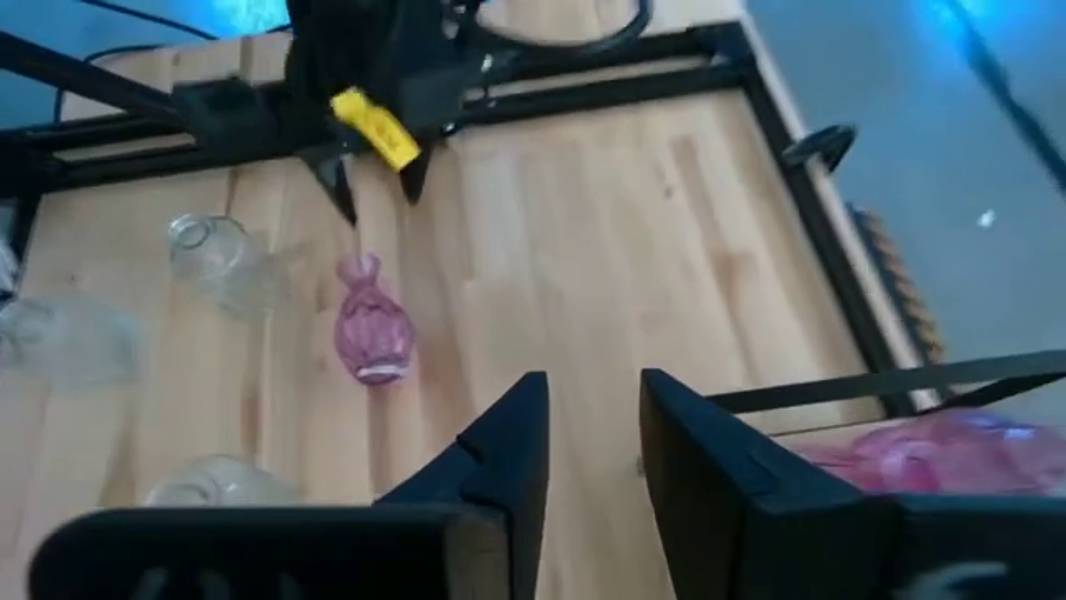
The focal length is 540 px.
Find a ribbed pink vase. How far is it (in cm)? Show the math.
Pixel: (375, 330)
Opposite edges: (337, 320), (410, 320)
Span in the image = 410 − 337 = 73 px
Actual span ≈ 5.5 cm
Distance from the camera = focal length × actual span / span in the image = 540 × 5.5 / 73 = 40.7 cm
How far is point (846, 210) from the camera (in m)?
0.497
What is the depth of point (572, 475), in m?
0.413
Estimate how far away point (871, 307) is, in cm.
45.0
